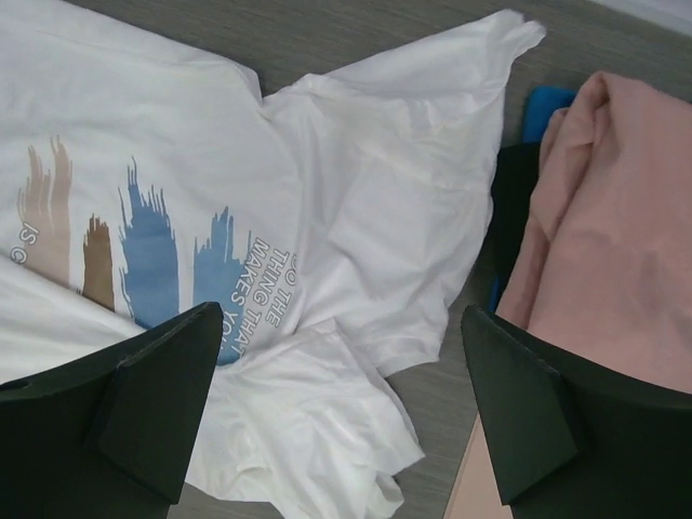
**Question:** Could you check which is nearer to the camera, the surface at (478,380) or the surface at (50,155)?
**Answer:** The surface at (478,380)

**Question:** Work out whether the surface at (535,426) or the surface at (384,44) is the more distant one.
**Answer:** The surface at (384,44)

**Question:** Between the surface at (82,186) and the surface at (535,426), what's the distance?
**Answer:** Approximately 36.7 centimetres

